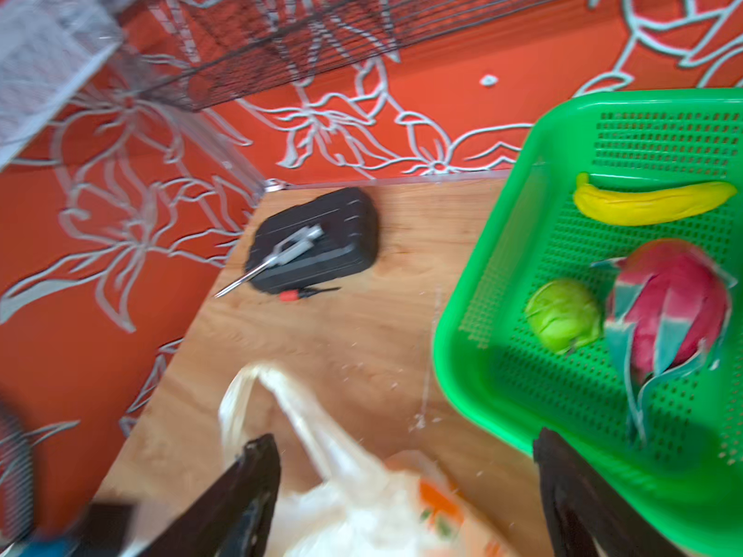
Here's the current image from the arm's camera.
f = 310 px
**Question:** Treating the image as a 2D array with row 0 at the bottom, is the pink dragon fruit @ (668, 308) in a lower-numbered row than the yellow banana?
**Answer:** Yes

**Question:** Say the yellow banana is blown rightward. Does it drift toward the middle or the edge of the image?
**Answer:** The edge

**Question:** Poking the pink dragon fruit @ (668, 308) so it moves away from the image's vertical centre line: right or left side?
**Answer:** Left

